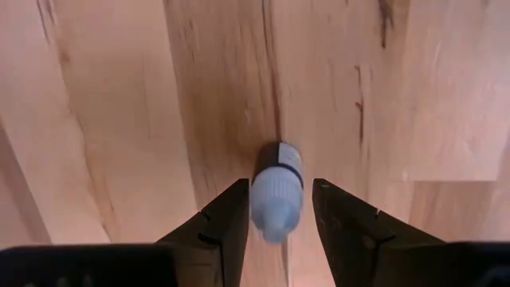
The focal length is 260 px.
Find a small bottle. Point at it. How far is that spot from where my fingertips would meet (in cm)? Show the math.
Where the fingertips would meet: at (284, 188), depth ≈ 10.9 cm
Small bottle: at (276, 186), depth ≈ 9.2 cm
Ahead = object depth − fingertip depth = 9.2 − 10.9 = -1.7 cm
Right of the fingertips ≈ -0.4 cm
Down from the fingertips ≈ -0.4 cm
Distance = √(ahead² + right² + down²) = √((-1.7)² + (-0.4)² + (-0.4)²) = 1.8 cm
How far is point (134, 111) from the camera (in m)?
0.118
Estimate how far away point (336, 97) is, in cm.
10.8
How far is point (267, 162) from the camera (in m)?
0.109
